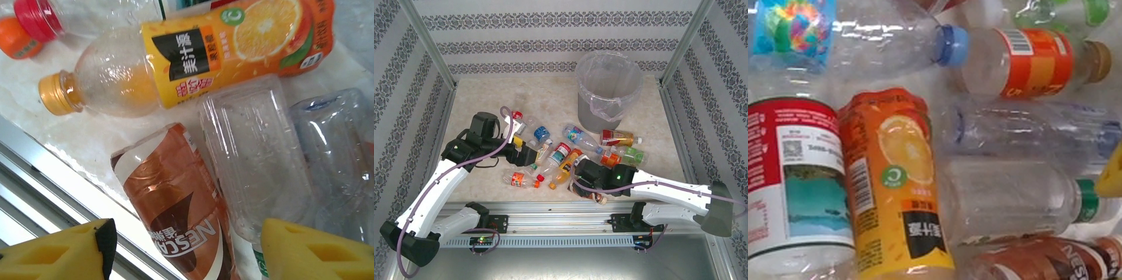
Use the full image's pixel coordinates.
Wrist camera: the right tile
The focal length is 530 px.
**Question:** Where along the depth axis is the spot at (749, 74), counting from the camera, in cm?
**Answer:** 34.9

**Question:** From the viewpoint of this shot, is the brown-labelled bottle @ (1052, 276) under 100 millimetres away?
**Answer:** No

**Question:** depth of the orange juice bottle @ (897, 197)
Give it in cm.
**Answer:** 32.2

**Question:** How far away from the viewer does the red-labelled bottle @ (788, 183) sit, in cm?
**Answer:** 29.5

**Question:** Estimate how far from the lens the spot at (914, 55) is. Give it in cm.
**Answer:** 40.6

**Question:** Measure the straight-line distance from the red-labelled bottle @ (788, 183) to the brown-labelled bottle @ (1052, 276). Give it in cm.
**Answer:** 17.6

